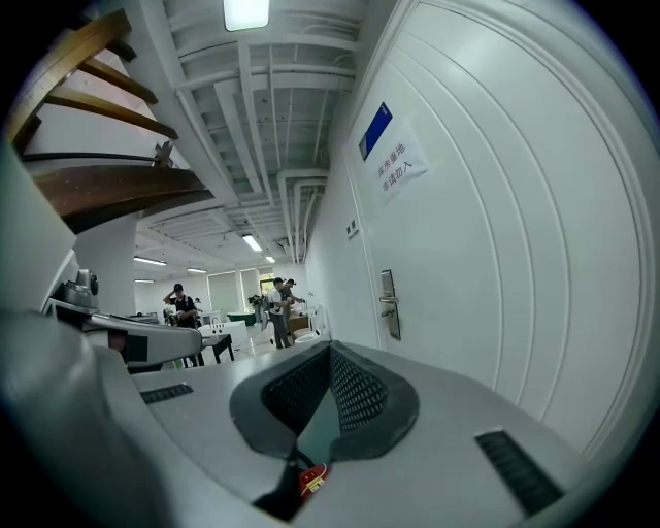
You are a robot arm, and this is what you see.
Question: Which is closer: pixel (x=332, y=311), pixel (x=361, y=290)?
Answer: pixel (x=361, y=290)

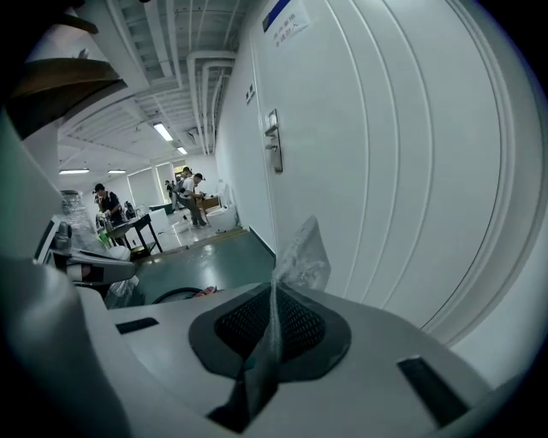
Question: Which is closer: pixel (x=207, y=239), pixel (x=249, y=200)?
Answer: pixel (x=249, y=200)

